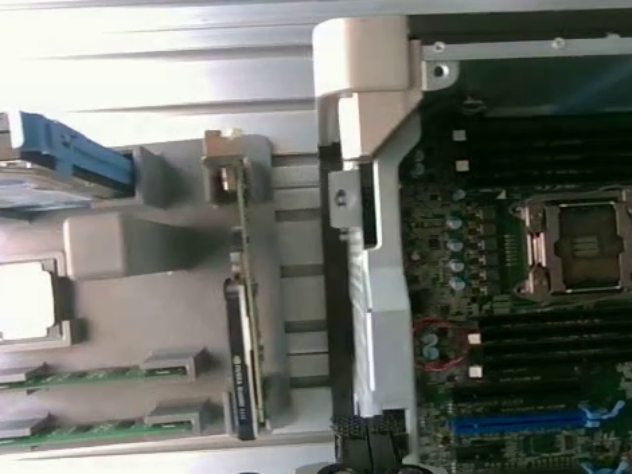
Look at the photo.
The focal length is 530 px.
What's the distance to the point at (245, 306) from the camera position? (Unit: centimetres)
Around 29.8cm
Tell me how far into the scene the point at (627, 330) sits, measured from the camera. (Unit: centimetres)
Around 35.4cm
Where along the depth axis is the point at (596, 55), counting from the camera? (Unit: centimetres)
Around 21.5cm
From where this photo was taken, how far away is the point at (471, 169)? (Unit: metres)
Around 0.357m
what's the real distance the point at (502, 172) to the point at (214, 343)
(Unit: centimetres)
Around 23.1cm
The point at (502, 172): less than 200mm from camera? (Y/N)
N
